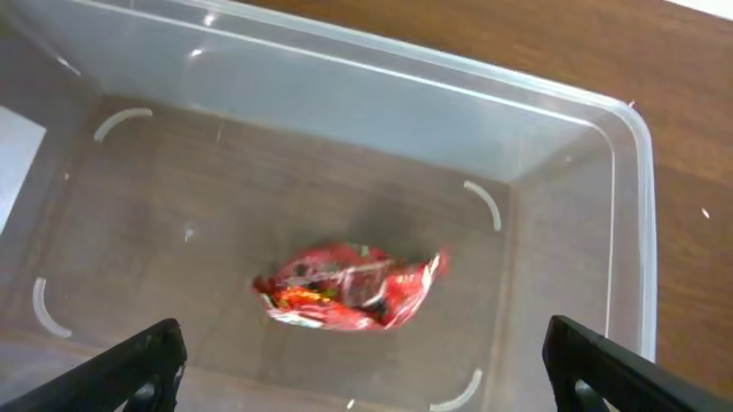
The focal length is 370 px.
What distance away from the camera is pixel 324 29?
6.73 inches

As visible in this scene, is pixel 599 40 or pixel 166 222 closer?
pixel 166 222

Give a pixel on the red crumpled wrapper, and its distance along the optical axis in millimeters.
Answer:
(348, 285), 196 millimeters

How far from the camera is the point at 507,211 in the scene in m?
0.25

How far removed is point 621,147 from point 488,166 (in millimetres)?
86

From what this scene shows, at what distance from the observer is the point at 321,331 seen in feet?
0.75

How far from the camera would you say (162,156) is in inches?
9.55

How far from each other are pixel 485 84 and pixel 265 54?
0.10 metres

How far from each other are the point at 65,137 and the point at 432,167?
23.5 centimetres

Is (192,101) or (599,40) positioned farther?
(599,40)

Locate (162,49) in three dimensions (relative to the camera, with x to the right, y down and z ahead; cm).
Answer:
(-10.7, -8.2, 19.2)

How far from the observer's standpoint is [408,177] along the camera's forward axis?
254 millimetres

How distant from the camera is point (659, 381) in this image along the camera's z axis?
62mm

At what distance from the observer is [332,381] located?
0.22 m

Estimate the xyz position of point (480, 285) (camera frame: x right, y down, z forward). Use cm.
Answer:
(7.4, 5.1, 24.3)

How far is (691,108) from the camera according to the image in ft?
0.95

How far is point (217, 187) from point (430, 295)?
0.15 m
